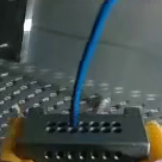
The depth at point (147,119) is 45.5 cm.
In this image, the depth of point (126,104) is roughly 45.5 cm.
The straight-line distance between point (147,119) and point (126,104) is 3.2 cm.
A straight line from point (38,73) to point (35,55) would be 2.4 cm long.
Point (38,73) lies at roughly 46.4 cm from the camera.
In camera coordinates, point (49,29) has a depth of 44.7 cm.
Point (35,55) lies at roughly 45.8 cm from the camera.
